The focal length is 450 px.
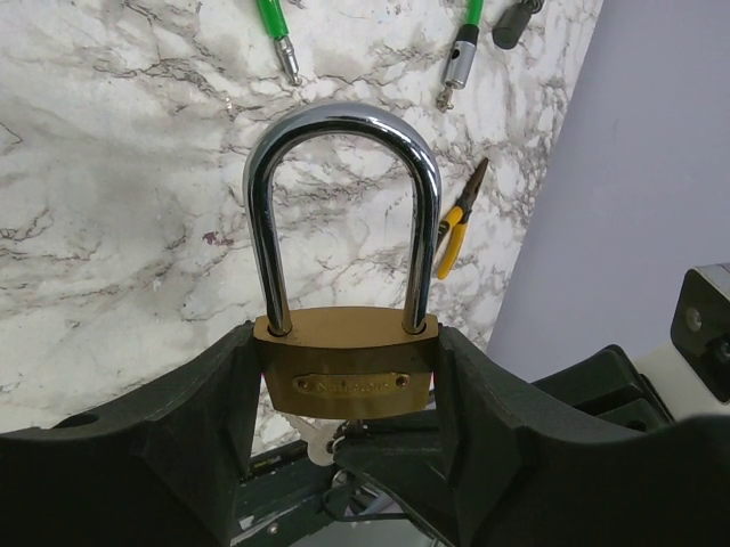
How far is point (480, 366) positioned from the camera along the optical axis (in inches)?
4.06

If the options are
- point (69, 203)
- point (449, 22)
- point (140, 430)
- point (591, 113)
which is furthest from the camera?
point (591, 113)

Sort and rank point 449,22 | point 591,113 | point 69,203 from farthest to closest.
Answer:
point 591,113 > point 449,22 > point 69,203

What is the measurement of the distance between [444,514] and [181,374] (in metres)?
0.137

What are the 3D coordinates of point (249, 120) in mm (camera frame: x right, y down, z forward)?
(-81, -108, 302)

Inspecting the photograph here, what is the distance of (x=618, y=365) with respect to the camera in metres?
0.181

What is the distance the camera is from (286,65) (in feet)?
0.996

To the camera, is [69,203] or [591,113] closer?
[69,203]

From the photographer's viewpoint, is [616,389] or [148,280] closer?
[616,389]

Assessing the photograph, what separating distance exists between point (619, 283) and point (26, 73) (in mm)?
745

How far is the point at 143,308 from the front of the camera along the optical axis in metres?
0.290

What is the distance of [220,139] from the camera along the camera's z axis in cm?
29.1

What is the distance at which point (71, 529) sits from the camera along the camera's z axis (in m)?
0.056

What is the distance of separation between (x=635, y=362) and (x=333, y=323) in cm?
14.5

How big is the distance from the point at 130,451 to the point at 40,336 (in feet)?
0.789

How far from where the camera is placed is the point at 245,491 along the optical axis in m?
0.431

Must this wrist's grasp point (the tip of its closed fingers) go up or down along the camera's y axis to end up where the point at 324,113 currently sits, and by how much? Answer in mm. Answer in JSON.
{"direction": "up", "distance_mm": 56}

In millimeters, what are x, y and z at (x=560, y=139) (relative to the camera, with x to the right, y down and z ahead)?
(324, -236, 751)

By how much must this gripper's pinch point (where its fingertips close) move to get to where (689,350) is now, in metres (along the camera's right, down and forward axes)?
(0.138, 0.011, 0.033)

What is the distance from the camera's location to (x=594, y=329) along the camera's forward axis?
28.28 inches

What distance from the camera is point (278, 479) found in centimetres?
46.6

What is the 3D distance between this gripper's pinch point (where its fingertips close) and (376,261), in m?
0.320

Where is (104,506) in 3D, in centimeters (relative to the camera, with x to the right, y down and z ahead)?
(-3.6, 3.1, 5.9)

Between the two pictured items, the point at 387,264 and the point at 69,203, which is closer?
the point at 69,203

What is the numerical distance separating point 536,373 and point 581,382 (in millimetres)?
639

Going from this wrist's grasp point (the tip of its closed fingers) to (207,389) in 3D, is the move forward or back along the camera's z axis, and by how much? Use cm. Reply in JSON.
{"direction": "back", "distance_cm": 5.7}

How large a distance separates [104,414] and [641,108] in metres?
0.810
